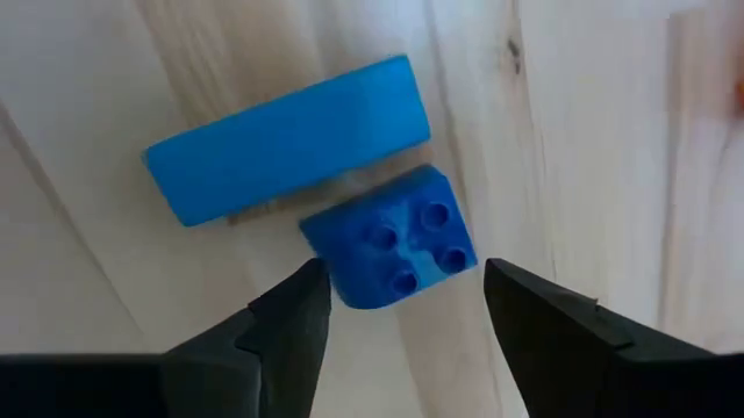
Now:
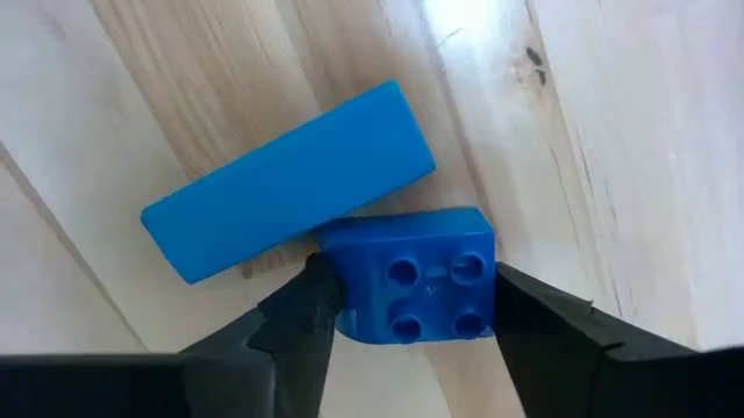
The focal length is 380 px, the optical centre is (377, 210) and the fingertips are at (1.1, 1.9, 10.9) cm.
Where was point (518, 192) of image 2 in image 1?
[487, 166]
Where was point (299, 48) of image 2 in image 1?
[315, 19]
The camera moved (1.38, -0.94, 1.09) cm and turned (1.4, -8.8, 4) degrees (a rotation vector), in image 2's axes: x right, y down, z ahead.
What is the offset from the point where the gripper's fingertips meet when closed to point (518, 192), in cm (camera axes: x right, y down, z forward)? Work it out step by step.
Same point in image 1: (487, 166)
Lens distortion: small
Corrected for the turn = (487, 166) rotated by (-1.4, 8.8, -4) degrees = (550, 163)
Shift in x = 550 − 518 = 32 px
Pixels from centre = 550 − 377 = 173 px
Depth = (focal length × move right − pixels from centre × move ahead) ÷ shift = (380 × 1.38 − 173 × 1.09) ÷ 32 = (524.4 − 188.57) ÷ 32 = 335.83 ÷ 32 = 10.5 cm
Right of the camera = (x − centre x) × depth ÷ focal length = (518 − 377) × 10.5 ÷ 380 = 3.9 cm
Down from the camera = (y − centre y) × depth ÷ focal length = (192 − 210) × 10.5 ÷ 380 = -0.5 cm
From the fingertips = (right, down, depth) − fingertips = (3.9, -0.5, 10.5) − (1.1, 1.9, 10.9) = (2.8, -2.4, -0.4) cm
Between the fingers? no
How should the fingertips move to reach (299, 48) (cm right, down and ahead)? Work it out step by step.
Same point in image 1: (315, 19)
Lens distortion: small
Corrected for the turn = (315, 19) rotated by (-1.4, 8.8, -4) degrees = (362, 36)
Shift in x = 362 − 299 = 63 px
Pixels from centre = 362 − 377 = -15 px
Depth = (focal length × move right − pixels from centre × move ahead) ÷ shift = (380 × 1.38 − (-15) × 1.09) ÷ 63 = (524.4 − (-16.35)) ÷ 63 = 540.75 ÷ 63 = 8.6 cm
Right of the camera = (x − centre x) × depth ÷ focal length = (299 − 377) × 8.6 ÷ 380 = -1.8 cm
Down from the camera = (y − centre y) × depth ÷ focal length = (48 − 210) × 8.6 ÷ 380 = -3.7 cm
From the fingertips = (right, down, depth) − fingertips = (-1.8, -3.7, 8.6) − (1.1, 1.9, 10.9) = (-2.9, -5.6, -2.3) cm
Between the fingers? no
